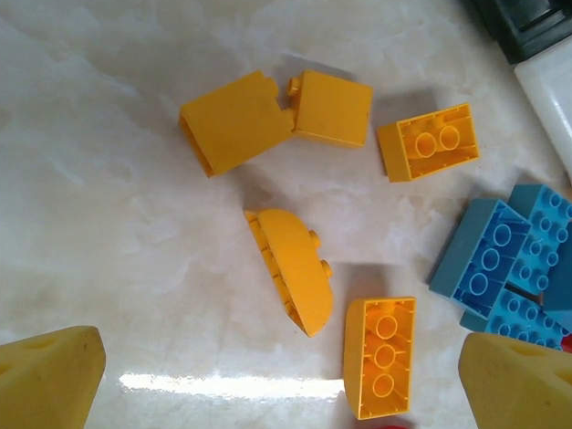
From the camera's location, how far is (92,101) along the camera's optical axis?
0.16 metres

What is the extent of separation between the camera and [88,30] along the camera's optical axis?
6.28 inches

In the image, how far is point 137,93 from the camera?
167 mm

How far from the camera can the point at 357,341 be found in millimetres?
189

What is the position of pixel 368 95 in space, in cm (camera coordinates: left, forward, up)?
(-4.2, 18.6, 6.2)

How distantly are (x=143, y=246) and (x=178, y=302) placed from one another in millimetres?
33

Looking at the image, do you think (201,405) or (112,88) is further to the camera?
(201,405)

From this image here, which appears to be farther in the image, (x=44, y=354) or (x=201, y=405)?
(x=201, y=405)

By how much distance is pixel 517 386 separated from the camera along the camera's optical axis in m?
0.07

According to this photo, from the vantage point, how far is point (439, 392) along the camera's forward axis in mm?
230

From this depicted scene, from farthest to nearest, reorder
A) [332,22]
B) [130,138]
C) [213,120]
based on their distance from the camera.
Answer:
1. [332,22]
2. [130,138]
3. [213,120]

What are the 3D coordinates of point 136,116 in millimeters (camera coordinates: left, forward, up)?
(71, 168, 46)

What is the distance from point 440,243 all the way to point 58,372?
0.21m

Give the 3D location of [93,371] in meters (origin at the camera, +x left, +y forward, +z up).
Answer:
(0.049, 0.089, -0.040)

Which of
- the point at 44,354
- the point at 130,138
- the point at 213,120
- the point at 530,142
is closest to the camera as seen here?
the point at 44,354

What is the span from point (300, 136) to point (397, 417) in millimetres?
181

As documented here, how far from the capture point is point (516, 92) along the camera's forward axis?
0.773 ft

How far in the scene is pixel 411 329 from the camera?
19.3 centimetres

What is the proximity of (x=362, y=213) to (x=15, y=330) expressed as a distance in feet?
0.59

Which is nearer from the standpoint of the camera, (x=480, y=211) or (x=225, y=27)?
(x=225, y=27)

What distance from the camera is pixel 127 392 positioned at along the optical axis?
17.3 centimetres

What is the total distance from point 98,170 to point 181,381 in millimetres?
112

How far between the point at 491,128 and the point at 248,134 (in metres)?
0.17
